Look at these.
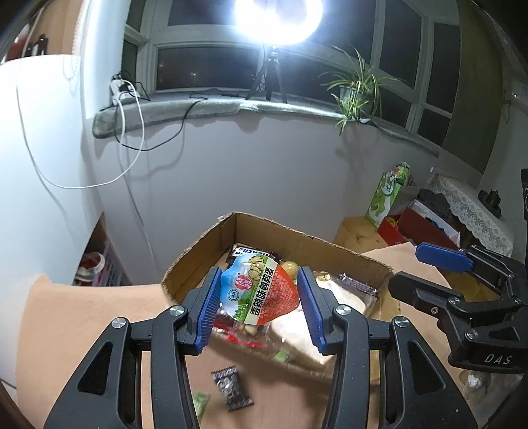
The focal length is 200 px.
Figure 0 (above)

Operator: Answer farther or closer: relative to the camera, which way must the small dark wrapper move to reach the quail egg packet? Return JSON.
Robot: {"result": "closer"}
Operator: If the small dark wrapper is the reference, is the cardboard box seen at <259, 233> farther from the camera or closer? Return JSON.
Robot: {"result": "farther"}
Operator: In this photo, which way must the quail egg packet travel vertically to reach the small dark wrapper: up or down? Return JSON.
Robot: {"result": "down"}
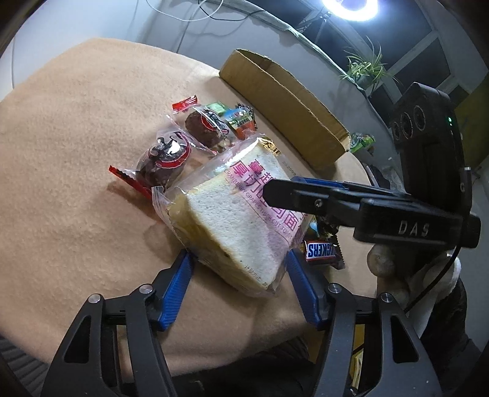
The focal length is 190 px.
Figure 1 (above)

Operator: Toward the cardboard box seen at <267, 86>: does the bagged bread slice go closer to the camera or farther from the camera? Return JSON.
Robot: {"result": "farther"}
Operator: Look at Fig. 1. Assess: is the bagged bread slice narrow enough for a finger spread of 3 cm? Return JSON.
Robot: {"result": false}
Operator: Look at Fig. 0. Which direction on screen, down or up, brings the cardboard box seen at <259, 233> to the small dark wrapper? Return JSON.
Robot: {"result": "down"}
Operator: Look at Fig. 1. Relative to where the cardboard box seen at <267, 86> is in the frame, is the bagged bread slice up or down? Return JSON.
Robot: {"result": "down"}
